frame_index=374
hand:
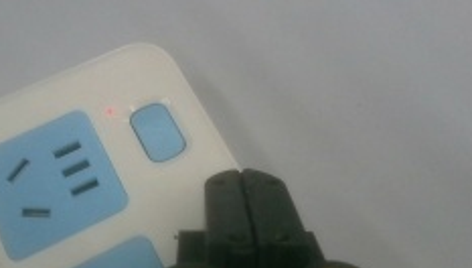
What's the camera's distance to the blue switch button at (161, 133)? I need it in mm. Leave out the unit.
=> 127
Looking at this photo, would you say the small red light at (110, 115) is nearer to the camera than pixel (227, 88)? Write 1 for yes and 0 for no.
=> 1
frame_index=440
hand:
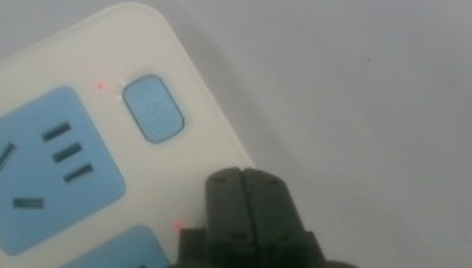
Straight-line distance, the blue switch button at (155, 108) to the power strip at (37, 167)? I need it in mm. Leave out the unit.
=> 34
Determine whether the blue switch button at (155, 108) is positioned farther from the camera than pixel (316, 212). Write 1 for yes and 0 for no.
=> 0
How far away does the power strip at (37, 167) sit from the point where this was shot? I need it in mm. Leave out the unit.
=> 109
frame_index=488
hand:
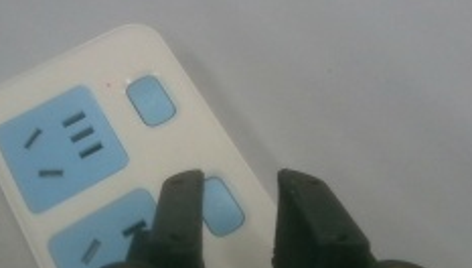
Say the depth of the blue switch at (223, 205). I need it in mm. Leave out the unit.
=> 134
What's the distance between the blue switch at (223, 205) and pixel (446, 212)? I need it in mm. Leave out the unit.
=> 92
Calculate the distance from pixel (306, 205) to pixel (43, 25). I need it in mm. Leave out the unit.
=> 154
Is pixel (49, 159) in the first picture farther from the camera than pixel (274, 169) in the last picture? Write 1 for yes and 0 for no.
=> 0
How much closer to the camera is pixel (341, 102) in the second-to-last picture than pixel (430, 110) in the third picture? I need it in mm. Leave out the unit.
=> 33
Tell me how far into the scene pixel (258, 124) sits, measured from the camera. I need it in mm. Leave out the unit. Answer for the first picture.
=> 163
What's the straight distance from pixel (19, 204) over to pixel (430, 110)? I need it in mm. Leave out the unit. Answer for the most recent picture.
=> 160
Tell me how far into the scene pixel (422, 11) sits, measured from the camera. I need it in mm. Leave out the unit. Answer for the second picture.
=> 167
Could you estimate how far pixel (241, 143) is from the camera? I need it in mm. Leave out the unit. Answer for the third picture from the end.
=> 160
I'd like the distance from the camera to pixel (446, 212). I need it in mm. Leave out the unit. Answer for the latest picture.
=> 171
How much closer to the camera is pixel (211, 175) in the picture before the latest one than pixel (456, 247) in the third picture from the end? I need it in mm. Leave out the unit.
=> 37
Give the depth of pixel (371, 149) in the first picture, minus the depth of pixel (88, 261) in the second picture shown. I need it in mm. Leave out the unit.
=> 60
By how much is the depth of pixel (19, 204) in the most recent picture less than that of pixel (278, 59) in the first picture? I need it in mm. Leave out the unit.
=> 47
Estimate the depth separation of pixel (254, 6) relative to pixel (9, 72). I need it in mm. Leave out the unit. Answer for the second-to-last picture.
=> 45
